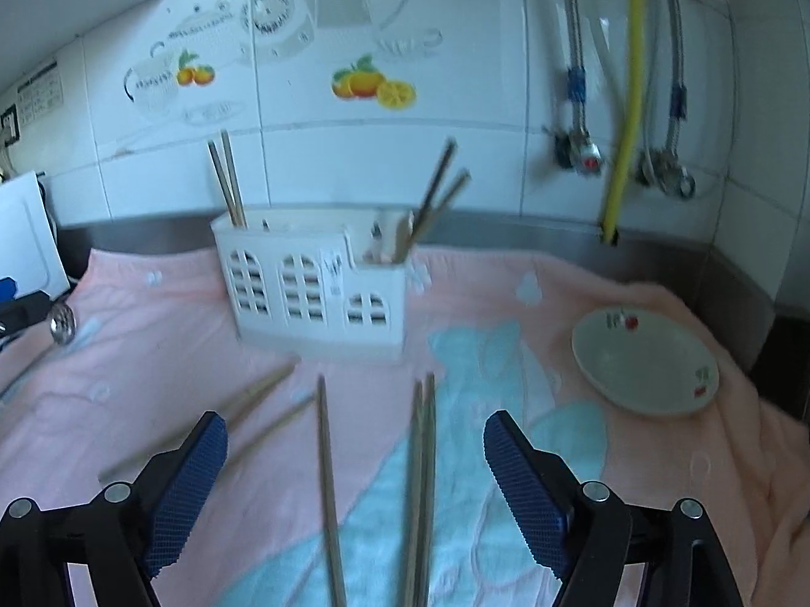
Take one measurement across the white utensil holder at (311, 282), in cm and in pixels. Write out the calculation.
Actual size ≈ 15.6 cm
Edges: (305, 355), (309, 208)
Size in pixels = √((309 - 305)² + (355 - 208)²) = 147 px
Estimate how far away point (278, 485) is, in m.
0.268
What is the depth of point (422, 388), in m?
0.352
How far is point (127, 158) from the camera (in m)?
0.493
